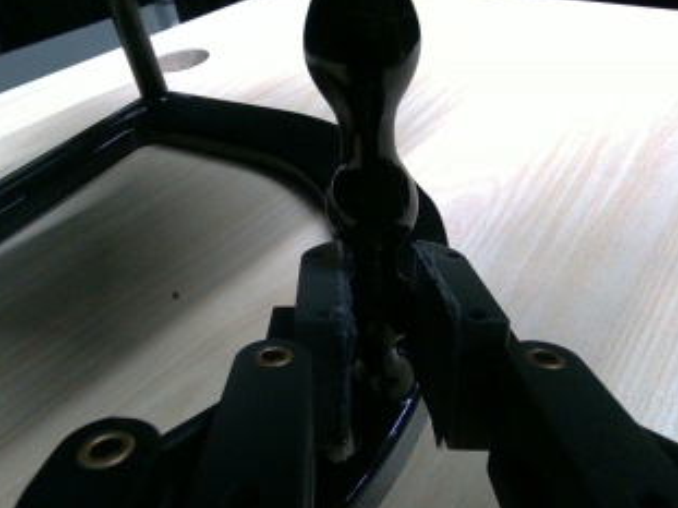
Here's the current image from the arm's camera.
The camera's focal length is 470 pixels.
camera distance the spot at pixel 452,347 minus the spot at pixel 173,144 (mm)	-198
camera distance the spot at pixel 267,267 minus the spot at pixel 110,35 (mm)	-1360
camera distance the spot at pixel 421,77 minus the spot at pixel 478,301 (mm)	235
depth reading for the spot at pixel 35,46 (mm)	1405
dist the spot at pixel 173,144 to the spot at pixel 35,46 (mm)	1503
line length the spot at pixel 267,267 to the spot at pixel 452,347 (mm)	127
